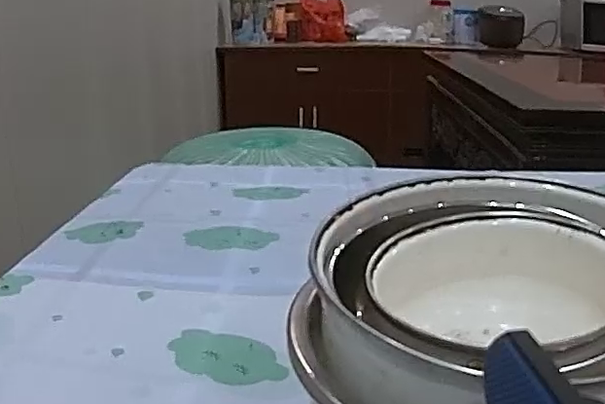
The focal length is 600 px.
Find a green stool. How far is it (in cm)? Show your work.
Pixel: (292, 148)
Opposite edges: (176, 145), (361, 147)
Size in the image = sqrt((361 - 176)**2 + (147 - 145)**2) = 185 px
Physical size ~ 43.9 cm
Depth = focal length * physical size / size in the image = 600 * 43.9 / 185 = 142.4 cm
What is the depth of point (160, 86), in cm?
177.2
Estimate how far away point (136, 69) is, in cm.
156.3
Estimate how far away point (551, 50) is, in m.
2.662
